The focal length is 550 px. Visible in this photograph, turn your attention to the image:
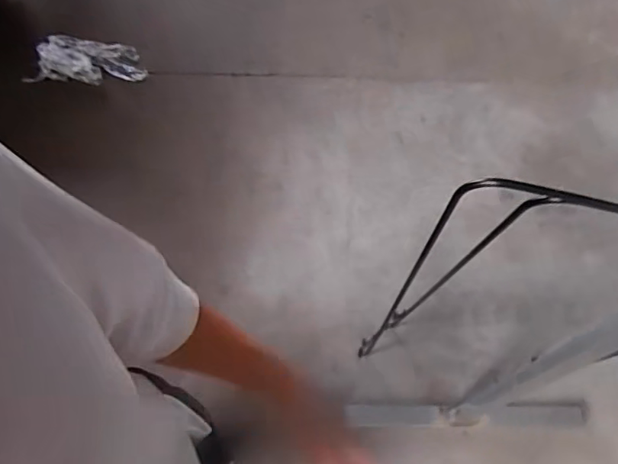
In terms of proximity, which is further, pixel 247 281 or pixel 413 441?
pixel 247 281

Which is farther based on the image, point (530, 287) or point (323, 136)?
point (323, 136)

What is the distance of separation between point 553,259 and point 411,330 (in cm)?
50.8

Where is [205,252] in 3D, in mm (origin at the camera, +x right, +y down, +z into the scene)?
(-296, 58, 1578)

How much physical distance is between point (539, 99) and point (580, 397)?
3.393ft

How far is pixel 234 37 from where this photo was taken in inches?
76.40

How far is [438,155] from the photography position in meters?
1.727

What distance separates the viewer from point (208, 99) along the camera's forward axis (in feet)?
5.905

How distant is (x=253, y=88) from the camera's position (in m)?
1.844

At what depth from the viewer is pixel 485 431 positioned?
138.1cm

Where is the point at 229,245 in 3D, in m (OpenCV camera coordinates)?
(-0.232, 0.039, 1.599)

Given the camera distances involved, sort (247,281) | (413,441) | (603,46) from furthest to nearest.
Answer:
1. (603,46)
2. (247,281)
3. (413,441)

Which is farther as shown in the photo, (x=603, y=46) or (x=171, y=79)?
(x=603, y=46)

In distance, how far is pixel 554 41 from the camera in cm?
213.7

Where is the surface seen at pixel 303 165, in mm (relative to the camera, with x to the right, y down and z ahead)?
(-18, -209, 1742)

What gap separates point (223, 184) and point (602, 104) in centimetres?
131.6

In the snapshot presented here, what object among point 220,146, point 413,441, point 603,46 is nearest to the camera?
point 413,441

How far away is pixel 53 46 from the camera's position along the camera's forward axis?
1714mm

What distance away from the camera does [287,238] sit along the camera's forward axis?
1.622m

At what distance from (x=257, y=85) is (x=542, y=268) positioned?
1.074 meters

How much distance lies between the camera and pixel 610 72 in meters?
2.030

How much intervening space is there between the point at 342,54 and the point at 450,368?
3.682 feet

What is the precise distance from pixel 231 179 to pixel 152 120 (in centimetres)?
33.4
